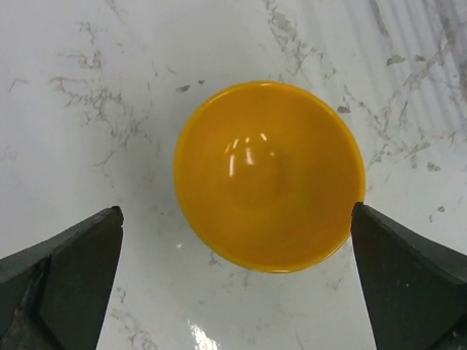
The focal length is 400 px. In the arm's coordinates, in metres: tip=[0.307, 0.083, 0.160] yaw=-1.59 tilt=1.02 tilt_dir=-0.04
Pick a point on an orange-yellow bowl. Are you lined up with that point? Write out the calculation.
Orange-yellow bowl: at (269, 175)
Where the gripper would land if it went straight down: (231, 217)
Offset right in the picture ≈ 0.025 m
Offset up in the picture ≈ 0.028 m
Picture right, in the arm's axes = (cos(yaw), sin(yaw)) = (cos(-1.59), sin(-1.59)) = (-0.019, -1.000)
Picture up, in the arm's axes = (-sin(yaw), cos(yaw)) = (1.000, -0.019)
Move = offset right · picture right + offset up · picture up = 0.025 · (-0.019, -1.000) + 0.028 · (1.000, -0.019) = (0.028, -0.026) m
Goal = tip + move = (0.307, 0.083) + (0.028, -0.026) = (0.335, 0.057) m
Length of the move = √(0.028² + (-0.026)²) = 0.038 m
Lined up (within 0.02 m)? 0.038 ≥ 0.02, so no
